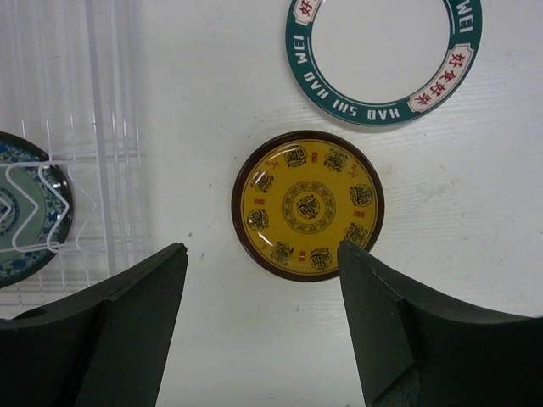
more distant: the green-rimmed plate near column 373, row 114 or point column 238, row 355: Point column 238, row 355.
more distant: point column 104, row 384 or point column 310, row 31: Point column 310, row 31.
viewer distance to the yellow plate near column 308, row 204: 34.1 centimeters.
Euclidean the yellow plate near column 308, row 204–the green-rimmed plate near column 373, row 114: 10.8 centimeters.
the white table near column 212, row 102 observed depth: 35.6 centimeters.
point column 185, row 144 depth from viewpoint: 36.4 centimeters.
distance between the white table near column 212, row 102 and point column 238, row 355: 28.1 centimeters.
